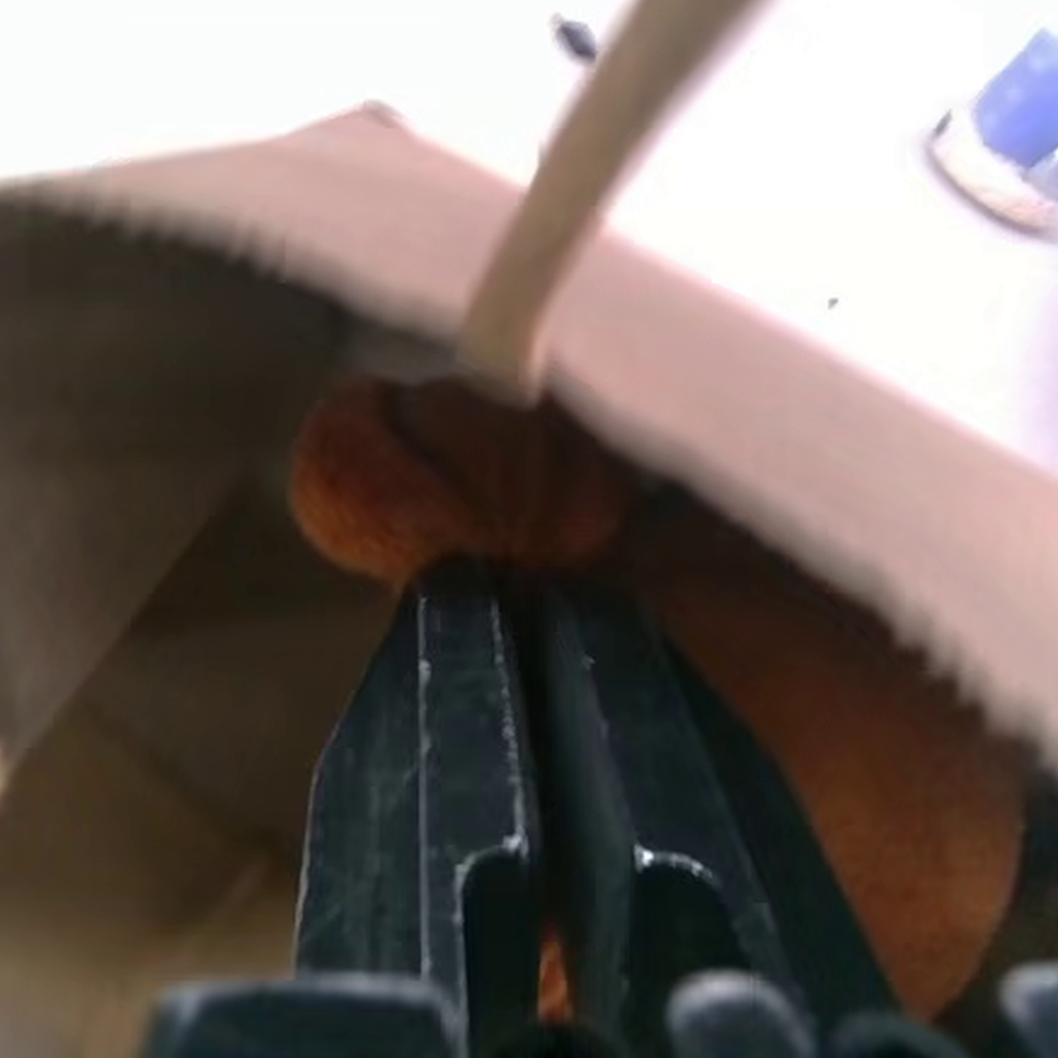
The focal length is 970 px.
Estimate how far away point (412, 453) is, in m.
0.096
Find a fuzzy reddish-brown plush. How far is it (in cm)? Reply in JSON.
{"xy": [410, 478], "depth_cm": 9.4}
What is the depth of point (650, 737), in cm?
6.5
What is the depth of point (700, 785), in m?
0.062
